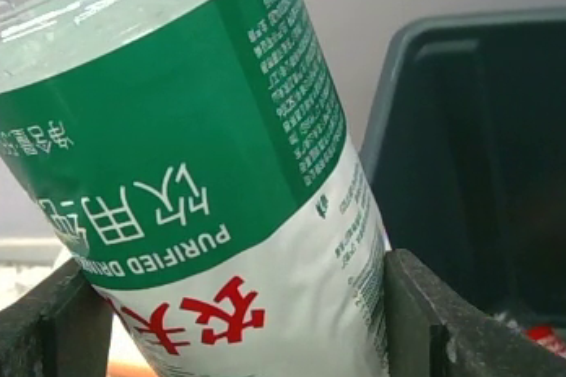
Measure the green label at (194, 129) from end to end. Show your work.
Physical size ≈ 5.2 cm
Edges: (41, 205), (325, 66)
Size in the image = √((325 − 41)² + (205 − 66)²) = 316 px
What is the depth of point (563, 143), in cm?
46.2
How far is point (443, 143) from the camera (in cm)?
46.9
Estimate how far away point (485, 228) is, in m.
0.546
